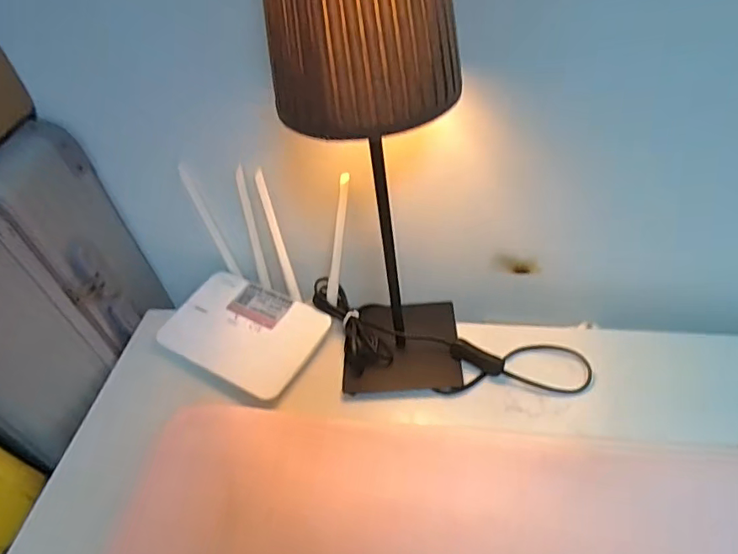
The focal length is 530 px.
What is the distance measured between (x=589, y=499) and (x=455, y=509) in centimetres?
11.9

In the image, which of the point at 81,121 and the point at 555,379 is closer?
the point at 555,379

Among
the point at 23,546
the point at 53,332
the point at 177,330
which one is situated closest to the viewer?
the point at 23,546

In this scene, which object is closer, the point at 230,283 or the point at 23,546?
the point at 23,546

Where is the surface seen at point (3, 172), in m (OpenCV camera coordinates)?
(-0.354, -0.102, 0.514)

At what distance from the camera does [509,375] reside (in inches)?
22.55

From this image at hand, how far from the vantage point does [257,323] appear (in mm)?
637

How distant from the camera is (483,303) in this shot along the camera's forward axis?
0.65m

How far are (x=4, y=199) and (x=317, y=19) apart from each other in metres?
0.38

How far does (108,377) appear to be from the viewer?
0.64 m

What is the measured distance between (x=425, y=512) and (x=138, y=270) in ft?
1.55

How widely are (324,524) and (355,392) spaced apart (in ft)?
0.47

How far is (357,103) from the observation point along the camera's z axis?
355mm

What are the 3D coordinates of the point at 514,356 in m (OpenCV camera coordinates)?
(0.160, 0.088, 0.583)

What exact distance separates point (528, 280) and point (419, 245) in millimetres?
145

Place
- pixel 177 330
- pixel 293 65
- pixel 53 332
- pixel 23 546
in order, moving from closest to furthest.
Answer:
pixel 293 65, pixel 23 546, pixel 53 332, pixel 177 330

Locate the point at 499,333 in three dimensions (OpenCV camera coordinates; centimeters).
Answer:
(15.1, 6.6, 61.2)

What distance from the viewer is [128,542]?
0.47 meters

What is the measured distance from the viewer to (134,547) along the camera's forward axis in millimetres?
466

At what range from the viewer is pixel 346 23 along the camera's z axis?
1.068 ft

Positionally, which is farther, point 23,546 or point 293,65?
point 23,546

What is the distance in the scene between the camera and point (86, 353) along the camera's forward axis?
611mm

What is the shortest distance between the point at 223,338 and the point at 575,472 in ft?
1.33
